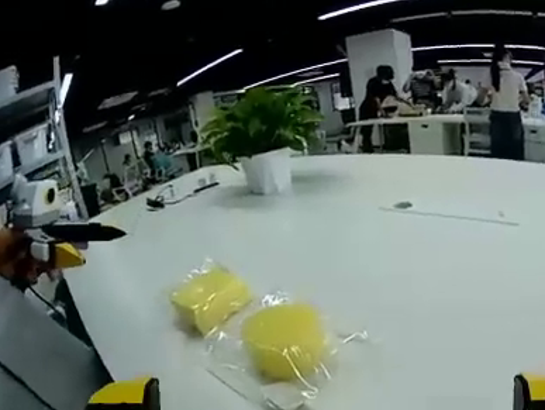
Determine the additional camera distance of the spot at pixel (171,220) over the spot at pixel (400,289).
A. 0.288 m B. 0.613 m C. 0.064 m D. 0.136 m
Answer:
B
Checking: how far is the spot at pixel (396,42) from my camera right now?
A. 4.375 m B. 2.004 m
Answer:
A
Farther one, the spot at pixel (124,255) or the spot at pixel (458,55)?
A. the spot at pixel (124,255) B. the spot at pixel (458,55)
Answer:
B
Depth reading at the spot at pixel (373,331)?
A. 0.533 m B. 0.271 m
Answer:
B
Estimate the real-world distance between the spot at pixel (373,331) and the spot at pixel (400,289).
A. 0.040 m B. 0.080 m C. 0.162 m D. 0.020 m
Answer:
B
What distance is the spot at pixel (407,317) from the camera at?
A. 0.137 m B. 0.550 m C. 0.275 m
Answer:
C
